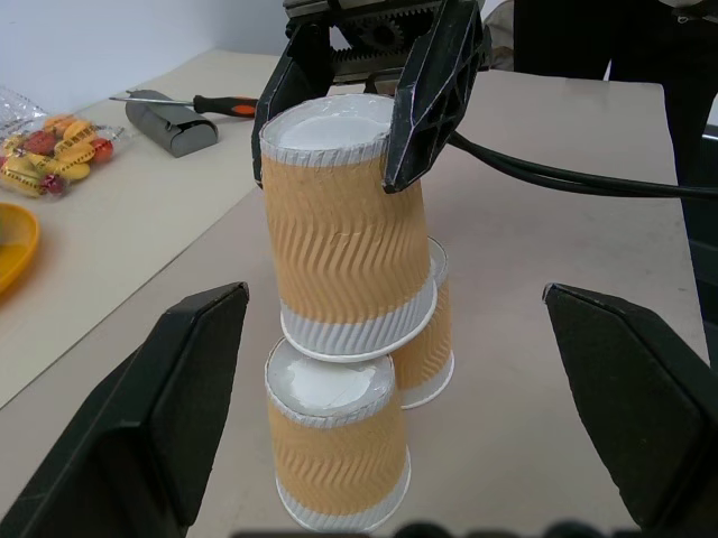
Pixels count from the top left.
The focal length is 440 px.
Who's farther from the camera here, the spot at column 478, row 453 or the screwdriver at pixel column 212, row 103? screwdriver at pixel column 212, row 103
Estimate the real-world distance between the screwdriver at pixel column 212, row 103 and the spot at column 654, row 405. Answer in m. Just the number. 0.604
Can you tell how far the spot at column 654, row 405 is from the camera in m? Just the number. 0.066
Which of the spot at column 392, row 55 and the spot at column 416, row 104 is at the greater distance from the camera? spot at column 392, row 55
How much more distant than the spot at column 616, row 438 is the spot at column 332, row 508 in m? Just the number. 0.117
How far away does the spot at column 383, row 82 sit from the point where this was shot in m? Just the number. 0.189
